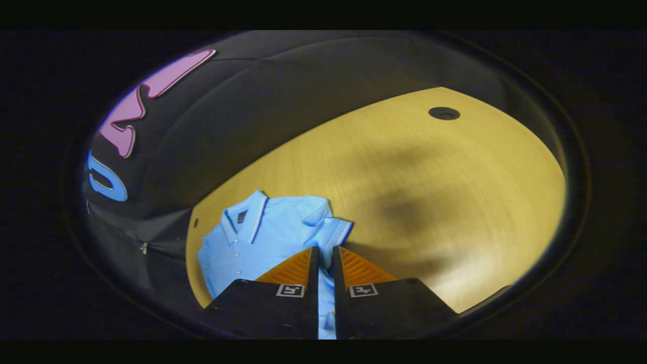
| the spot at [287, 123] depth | 34.2 centimeters |
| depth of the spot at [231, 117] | 26.6 centimeters |
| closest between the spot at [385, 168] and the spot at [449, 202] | the spot at [449, 202] |
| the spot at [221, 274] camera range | 27.3 centimeters |
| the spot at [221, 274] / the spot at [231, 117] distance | 40.6 centimeters |
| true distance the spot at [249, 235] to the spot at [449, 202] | 34.0 centimeters |
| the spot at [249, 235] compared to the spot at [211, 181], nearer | the spot at [249, 235] |
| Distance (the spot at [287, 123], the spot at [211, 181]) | 35.4 centimeters |
